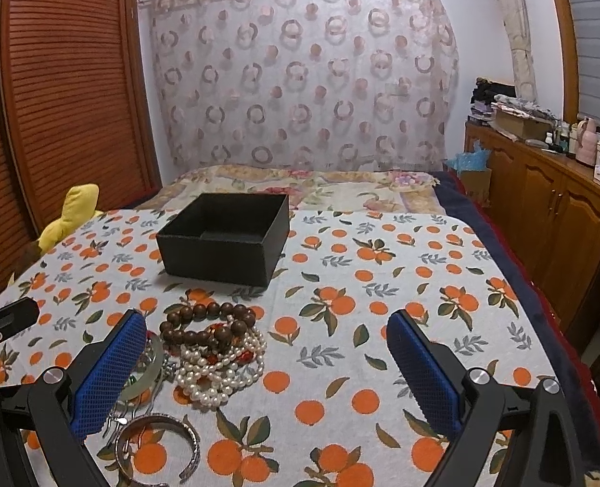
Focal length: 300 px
Which one is more distant from the lens: point x=59, y=108 or point x=367, y=333?
=> point x=59, y=108
Please give distance of point x=367, y=333 from point x=159, y=173. I need it in m.
=> about 2.42 meters
Which is the more faraway one, point x=159, y=173 or point x=133, y=58?
=> point x=159, y=173
I'm checking: point x=279, y=36 further than 4.1 meters from the camera?
=> no
Tell me the distance between point x=59, y=108 and point x=142, y=179. I need it in m.
=> about 0.62 meters
What's the range from the camera to point x=283, y=32 in m?
=> about 1.72 meters
Tell me how far into the scene point x=142, y=179 sits, measured from the camera. I need it in m.
=> about 1.30 meters
